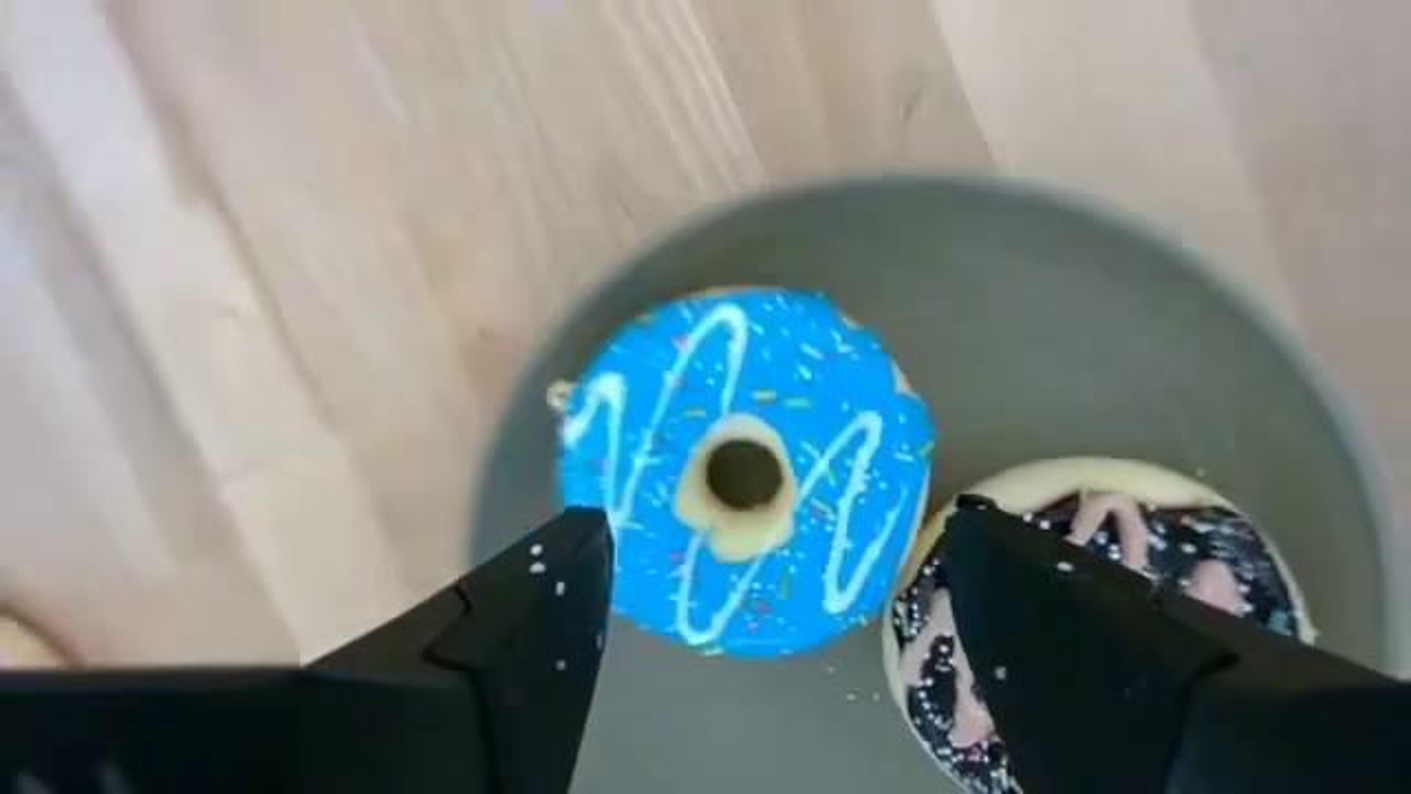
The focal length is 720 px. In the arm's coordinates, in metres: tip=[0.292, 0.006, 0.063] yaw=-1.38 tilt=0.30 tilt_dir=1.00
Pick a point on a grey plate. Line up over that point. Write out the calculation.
Grey plate: pixel (1103, 331)
Spot straight below the gripper: (805, 454)
Error right in the picture ≈ 0.064 m
Error up in the picture ≈ 0.026 m
Picture right, in the arm's axes = (cos(yaw), sin(yaw)) = (cos(-1.38), sin(-1.38)) = (0.190, -0.982)
Picture up, in the arm's axes = (-sin(yaw), cos(yaw)) = (0.982, 0.190)
Move = error right × picture right + error up × picture up = 0.064 × (0.190, -0.982) + 0.026 × (0.982, 0.190) = (0.038, -0.058) m
Goal = tip + move = (0.292, 0.006) + (0.038, -0.058) = (0.330, -0.052) m
Length of the move = √(0.038² + (-0.058)²) = 0.069 m
Lined up to begin with (within 0.02 m)? 0.069 ≥ 0.02, so no
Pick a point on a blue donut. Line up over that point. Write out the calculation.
Blue donut: pixel (741, 468)
Spot straight below the gripper: (805, 454)
Error right in the picture ≈ -0.014 m
Error up in the picture ≈ -0.005 m
Picture right, in the arm's axes = (cos(yaw), sin(yaw)) = (cos(-1.38), sin(-1.38)) = (0.190, -0.982)
Picture up, in the arm's axes = (-sin(yaw), cos(yaw)) = (0.982, 0.190)
Move = error right × picture right + error up × picture up = -0.014 × (0.190, -0.982) + (-0.005) × (0.982, 0.190) = (-0.008, 0.013) m
Goal = tip + move = (0.292, 0.006) + (-0.008, 0.013) = (0.284, 0.019) m
Length of the move = √((-0.008)² + 0.013²) = 0.015 m
Lined up to begin with (within 0.02 m)? 0.015 < 0.02, so yes
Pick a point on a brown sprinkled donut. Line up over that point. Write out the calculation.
Brown sprinkled donut: pixel (1151, 543)
Spot straight below the gripper: (805, 454)
Error right in the picture ≈ 0.072 m
Error up in the picture ≈ -0.017 m
Picture right, in the arm's axes = (cos(yaw), sin(yaw)) = (cos(-1.38), sin(-1.38)) = (0.190, -0.982)
Picture up, in the arm's axes = (-sin(yaw), cos(yaw)) = (0.982, 0.190)
Move = error right × picture right + error up × picture up = 0.072 × (0.190, -0.982) + (-0.017) × (0.982, 0.190) = (-0.003, -0.074) m
Goal = tip + move = (0.292, 0.006) + (-0.003, -0.074) = (0.289, -0.068) m
Length of the move = √((-0.003)² + (-0.074)²) = 0.074 m
Lined up to begin with (within 0.02 m)? 0.074 ≥ 0.02, so no
